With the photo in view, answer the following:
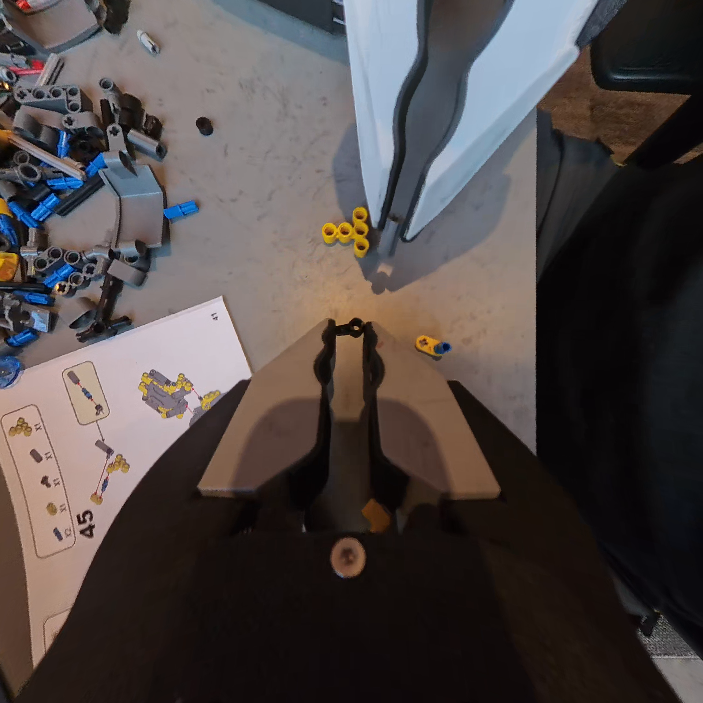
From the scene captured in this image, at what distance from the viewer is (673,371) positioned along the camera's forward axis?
15.4cm

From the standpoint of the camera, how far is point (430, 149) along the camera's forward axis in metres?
0.16

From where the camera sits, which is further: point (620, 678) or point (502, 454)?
point (502, 454)

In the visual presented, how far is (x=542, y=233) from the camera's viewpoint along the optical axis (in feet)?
0.80

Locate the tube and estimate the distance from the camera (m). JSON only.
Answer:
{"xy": [388, 240], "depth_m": 0.122}

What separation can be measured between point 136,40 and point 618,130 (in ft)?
4.29

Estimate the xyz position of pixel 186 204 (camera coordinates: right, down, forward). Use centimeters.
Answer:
(-8.4, -7.5, 15.1)

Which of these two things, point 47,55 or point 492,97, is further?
point 47,55

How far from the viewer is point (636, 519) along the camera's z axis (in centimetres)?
17.2

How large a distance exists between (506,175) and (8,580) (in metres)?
0.32

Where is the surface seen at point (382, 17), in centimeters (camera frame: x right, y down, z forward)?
(0.8, -9.0, 8.0)

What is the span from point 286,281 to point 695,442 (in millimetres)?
221

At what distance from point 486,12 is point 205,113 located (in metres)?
0.17

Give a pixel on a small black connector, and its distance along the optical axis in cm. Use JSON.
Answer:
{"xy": [354, 327], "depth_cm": 15.3}

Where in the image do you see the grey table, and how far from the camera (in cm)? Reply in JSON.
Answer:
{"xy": [266, 159], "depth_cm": 15.9}

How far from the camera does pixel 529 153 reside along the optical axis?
164 mm

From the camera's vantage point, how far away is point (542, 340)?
22.6 centimetres

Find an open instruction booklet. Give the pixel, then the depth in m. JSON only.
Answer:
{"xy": [114, 399], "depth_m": 0.147}

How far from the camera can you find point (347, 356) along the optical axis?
0.15m

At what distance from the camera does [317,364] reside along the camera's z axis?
0.10m

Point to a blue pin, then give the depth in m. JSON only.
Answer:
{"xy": [444, 348], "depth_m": 0.147}

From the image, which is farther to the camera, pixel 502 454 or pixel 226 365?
pixel 226 365
